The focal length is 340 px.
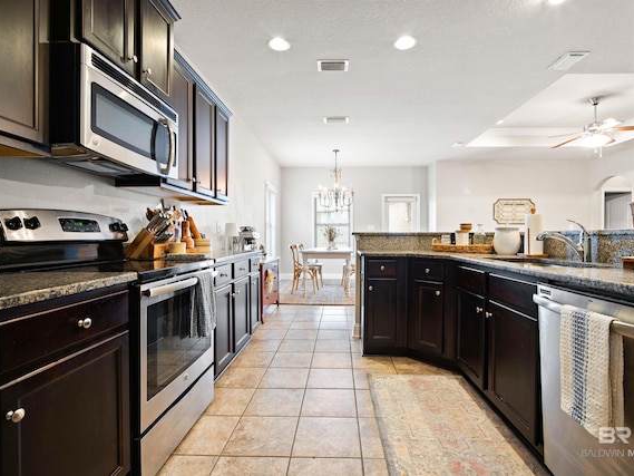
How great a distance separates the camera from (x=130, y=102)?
1.64 m

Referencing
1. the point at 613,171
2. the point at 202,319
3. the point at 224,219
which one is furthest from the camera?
the point at 613,171

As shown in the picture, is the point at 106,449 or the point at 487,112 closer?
the point at 106,449

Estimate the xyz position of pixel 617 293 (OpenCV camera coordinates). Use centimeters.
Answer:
(101, 19, 115)

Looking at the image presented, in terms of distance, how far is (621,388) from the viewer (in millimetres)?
1072

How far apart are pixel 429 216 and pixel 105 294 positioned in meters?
7.54

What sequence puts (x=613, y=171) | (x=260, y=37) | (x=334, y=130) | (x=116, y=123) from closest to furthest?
(x=116, y=123)
(x=260, y=37)
(x=334, y=130)
(x=613, y=171)

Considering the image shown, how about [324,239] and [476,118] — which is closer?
[476,118]

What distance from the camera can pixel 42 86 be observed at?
1.25 metres

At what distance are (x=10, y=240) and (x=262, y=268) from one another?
2.82 m

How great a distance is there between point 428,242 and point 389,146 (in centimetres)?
297

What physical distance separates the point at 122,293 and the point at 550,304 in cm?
172

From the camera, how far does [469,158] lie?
7.22 m

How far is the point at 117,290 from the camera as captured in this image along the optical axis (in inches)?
50.4

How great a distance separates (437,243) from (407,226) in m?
4.92

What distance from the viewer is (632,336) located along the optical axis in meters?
1.03

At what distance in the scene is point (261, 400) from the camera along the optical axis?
221 cm

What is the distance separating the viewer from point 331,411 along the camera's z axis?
81.5 inches

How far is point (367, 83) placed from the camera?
3.41 metres

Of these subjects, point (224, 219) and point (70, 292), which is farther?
point (224, 219)

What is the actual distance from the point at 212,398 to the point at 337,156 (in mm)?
5579

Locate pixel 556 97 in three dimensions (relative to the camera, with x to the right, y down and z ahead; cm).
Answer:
(313, -184, 447)

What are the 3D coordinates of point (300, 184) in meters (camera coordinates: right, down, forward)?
(-0.40, -1.28, 8.15)
